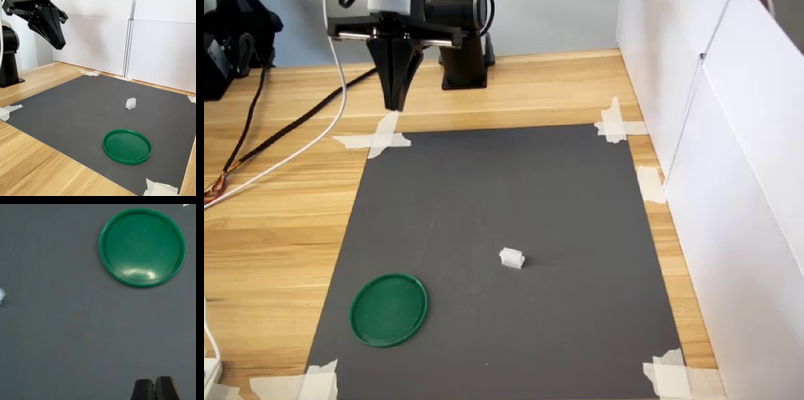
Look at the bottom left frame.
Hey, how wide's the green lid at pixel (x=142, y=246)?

I'd put it at 89 millimetres.

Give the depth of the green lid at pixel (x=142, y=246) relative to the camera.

Somewhere near 319 millimetres.

